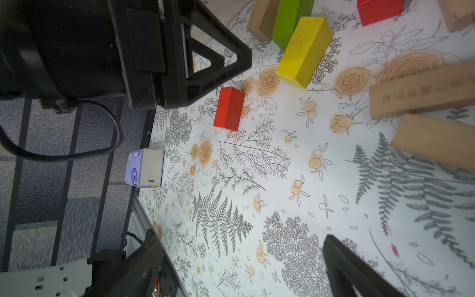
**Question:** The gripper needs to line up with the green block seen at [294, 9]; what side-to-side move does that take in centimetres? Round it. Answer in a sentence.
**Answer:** Measured left/right from the fingertips, the green block seen at [294, 9] sits 6 centimetres right.

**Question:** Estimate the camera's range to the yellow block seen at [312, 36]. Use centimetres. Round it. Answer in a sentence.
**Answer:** The yellow block seen at [312, 36] is at a depth of 17 centimetres.

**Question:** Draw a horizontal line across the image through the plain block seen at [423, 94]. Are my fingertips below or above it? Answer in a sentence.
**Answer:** In the image, the fingertips are below the plain block seen at [423, 94].

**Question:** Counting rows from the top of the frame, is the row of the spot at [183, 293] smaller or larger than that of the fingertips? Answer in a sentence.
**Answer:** The row number is larger for the spot at [183, 293].

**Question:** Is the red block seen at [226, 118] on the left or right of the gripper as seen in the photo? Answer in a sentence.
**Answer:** Relative to my fingers, the red block seen at [226, 118] is on my left.

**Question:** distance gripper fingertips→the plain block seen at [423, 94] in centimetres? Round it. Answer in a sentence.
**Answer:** Distance from the claw tips to the plain block seen at [423, 94] is estimated at 16 centimetres.

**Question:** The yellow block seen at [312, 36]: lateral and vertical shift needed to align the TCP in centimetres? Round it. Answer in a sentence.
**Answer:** Lining up the fingers on the yellow block seen at [312, 36] means moving them 7 centimetres right and 11 centimetres up.

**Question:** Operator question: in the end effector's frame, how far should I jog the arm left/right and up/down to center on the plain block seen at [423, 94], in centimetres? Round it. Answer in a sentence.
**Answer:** Aligning the claw with the plain block seen at [423, 94] in gripper coordinates takes 13 centimetres right and 7 centimetres up.

